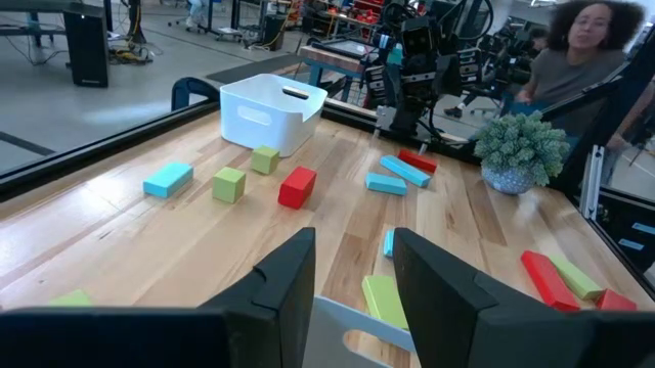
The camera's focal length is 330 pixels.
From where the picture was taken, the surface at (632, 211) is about 66 centimeters away.
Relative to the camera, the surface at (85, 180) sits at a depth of 36 centimeters.
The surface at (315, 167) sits 53 centimeters from the camera.
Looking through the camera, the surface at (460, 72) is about 50 centimeters away.
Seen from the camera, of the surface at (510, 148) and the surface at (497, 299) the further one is the surface at (510, 148).
